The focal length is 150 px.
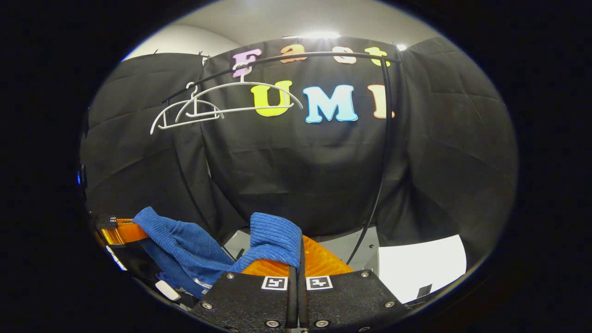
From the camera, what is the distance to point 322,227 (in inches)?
44.20

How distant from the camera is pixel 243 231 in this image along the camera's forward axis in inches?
48.73

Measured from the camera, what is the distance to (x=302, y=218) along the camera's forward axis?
108.1 cm

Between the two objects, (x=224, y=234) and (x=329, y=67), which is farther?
(x=224, y=234)

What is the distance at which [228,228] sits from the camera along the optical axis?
1.16 m

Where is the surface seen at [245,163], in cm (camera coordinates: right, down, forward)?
(-37.0, -5.0, 101.0)

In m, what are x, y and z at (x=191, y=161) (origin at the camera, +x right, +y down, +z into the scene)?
(-0.776, -0.075, 0.882)

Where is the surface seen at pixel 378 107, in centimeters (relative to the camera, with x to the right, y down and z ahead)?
(53.4, -46.9, 79.2)

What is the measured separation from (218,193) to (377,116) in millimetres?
1364

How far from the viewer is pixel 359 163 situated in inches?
35.45

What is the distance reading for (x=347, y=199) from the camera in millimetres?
1002

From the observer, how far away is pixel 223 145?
992 millimetres

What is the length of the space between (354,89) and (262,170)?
2.904 feet

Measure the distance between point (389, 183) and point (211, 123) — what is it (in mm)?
1435

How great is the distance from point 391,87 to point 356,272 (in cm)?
115.7

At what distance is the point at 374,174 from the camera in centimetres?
91.7

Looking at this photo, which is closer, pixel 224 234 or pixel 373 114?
pixel 373 114

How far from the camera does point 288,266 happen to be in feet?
0.27

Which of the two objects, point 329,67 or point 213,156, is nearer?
point 329,67

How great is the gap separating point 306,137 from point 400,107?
72.7 cm

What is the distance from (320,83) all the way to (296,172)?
0.70 metres
